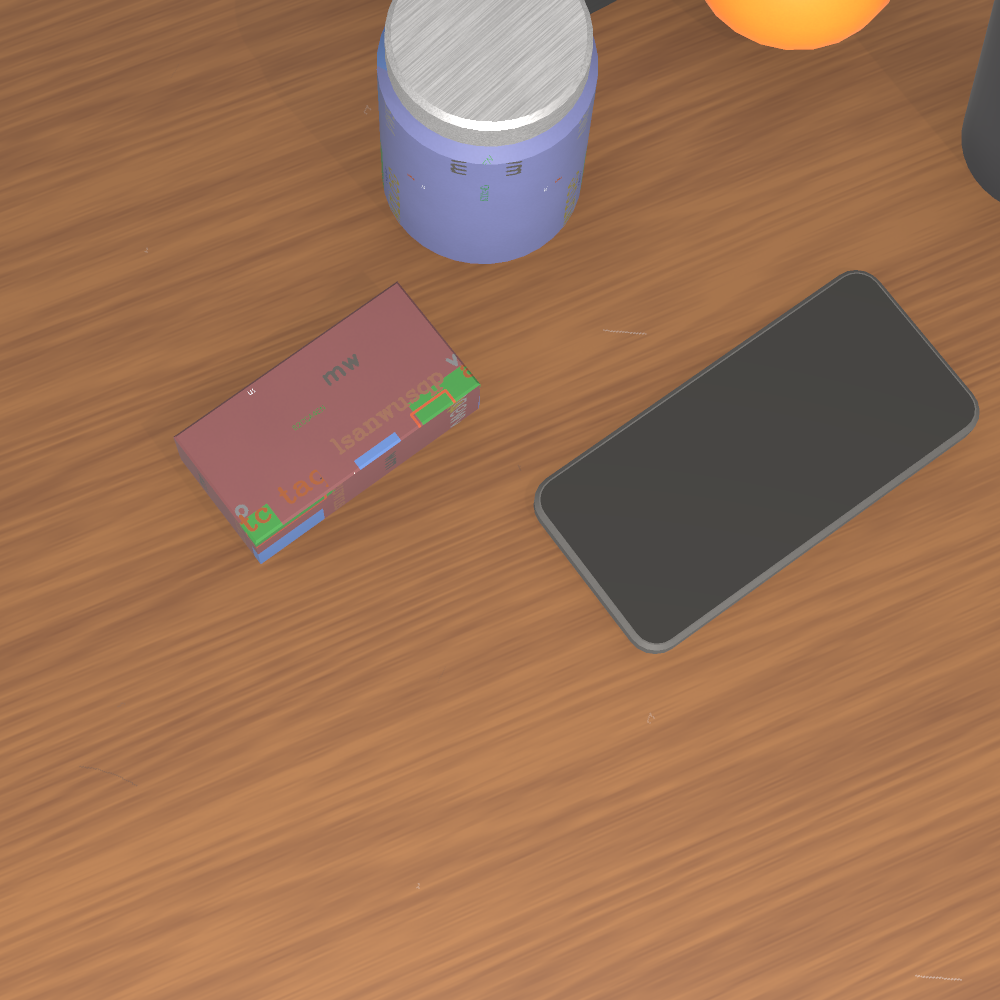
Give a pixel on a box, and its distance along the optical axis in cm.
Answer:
(328, 421), 74.5 cm

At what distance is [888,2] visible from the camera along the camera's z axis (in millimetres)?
789

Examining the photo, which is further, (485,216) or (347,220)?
(347,220)

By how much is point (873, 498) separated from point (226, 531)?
21.9cm

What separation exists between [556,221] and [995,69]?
0.507 ft

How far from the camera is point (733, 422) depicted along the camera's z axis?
2.519 ft

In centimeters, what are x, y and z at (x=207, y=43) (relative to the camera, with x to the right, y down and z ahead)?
(-10.5, -16.5, 81.3)

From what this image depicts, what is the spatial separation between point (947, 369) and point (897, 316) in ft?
0.083

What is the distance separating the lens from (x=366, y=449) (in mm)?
743

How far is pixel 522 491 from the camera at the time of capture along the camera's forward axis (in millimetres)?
767

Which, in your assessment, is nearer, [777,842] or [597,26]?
[777,842]

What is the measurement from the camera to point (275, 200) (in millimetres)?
796

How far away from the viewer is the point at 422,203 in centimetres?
75.2

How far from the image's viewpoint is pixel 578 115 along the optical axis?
0.712m

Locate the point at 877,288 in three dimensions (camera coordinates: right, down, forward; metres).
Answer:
(0.131, -0.074, 0.784)

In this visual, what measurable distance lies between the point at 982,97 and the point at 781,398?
0.399 ft

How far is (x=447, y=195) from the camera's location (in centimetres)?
73.5

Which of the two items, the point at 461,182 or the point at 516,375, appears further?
the point at 516,375
